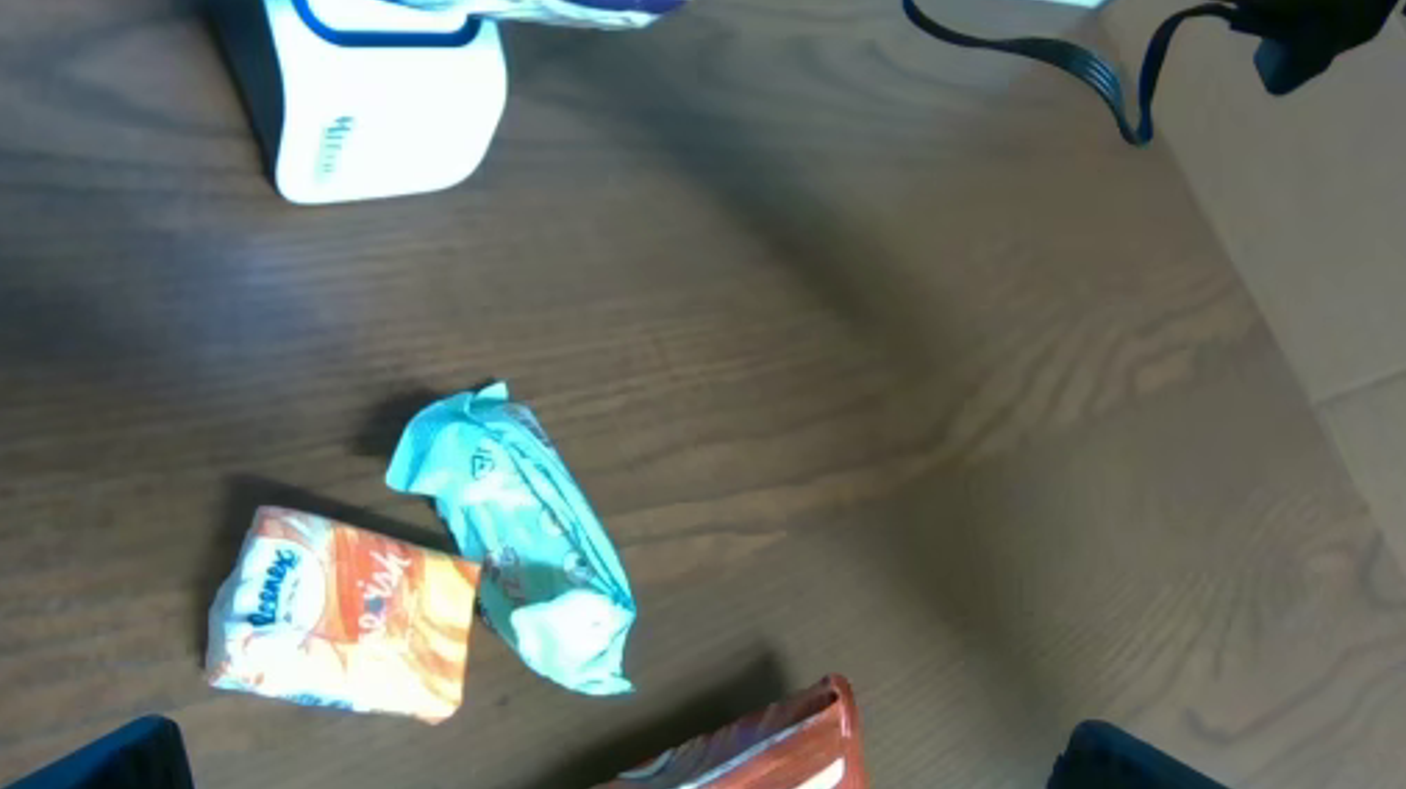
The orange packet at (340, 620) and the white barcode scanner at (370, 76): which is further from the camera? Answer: white barcode scanner
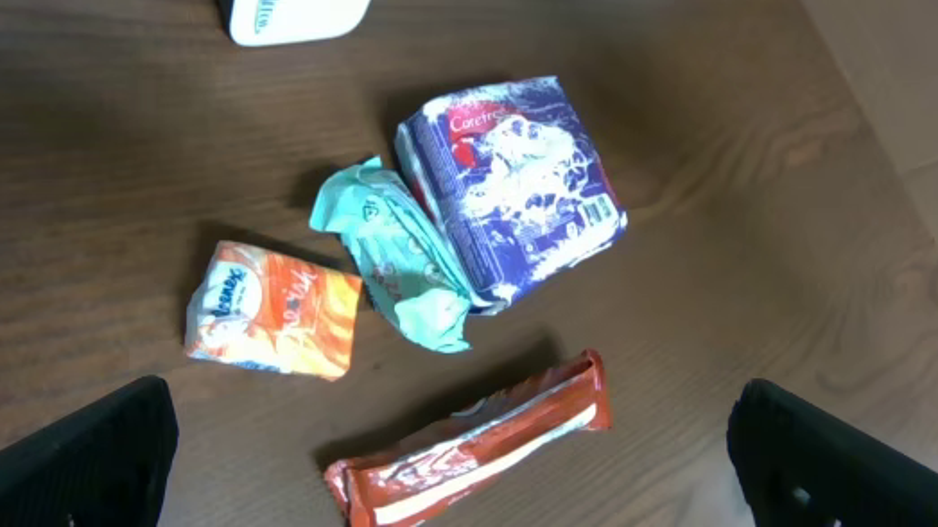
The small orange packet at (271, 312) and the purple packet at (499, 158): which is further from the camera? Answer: purple packet
